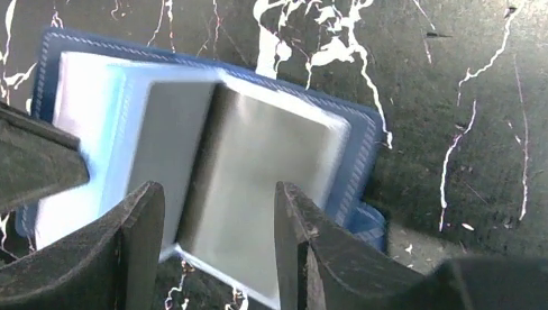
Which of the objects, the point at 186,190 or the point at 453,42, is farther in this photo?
the point at 186,190

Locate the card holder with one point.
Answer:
[371,142]

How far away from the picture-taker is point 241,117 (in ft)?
0.715

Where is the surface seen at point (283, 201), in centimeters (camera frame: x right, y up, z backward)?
(0.2, -1.2, -12.6)

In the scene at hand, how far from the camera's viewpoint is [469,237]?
0.200 metres

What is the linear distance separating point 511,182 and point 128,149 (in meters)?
0.146

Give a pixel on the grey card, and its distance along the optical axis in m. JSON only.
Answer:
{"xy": [258, 175], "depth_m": 0.219}

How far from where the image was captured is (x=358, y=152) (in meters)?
0.202

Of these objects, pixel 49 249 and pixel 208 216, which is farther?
pixel 208 216

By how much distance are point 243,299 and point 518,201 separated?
0.139 m

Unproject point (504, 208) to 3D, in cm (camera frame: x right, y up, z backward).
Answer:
(8.8, -2.0, -19.3)

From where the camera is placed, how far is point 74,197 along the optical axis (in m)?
0.184

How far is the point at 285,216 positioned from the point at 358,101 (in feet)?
0.345

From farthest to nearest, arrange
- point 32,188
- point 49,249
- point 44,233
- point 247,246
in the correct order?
point 247,246, point 44,233, point 32,188, point 49,249

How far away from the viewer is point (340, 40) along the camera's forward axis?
211 mm

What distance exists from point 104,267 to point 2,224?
31.4 cm

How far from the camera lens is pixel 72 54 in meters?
0.178

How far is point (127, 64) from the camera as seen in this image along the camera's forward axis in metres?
0.175

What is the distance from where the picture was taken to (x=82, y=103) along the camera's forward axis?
0.577ft
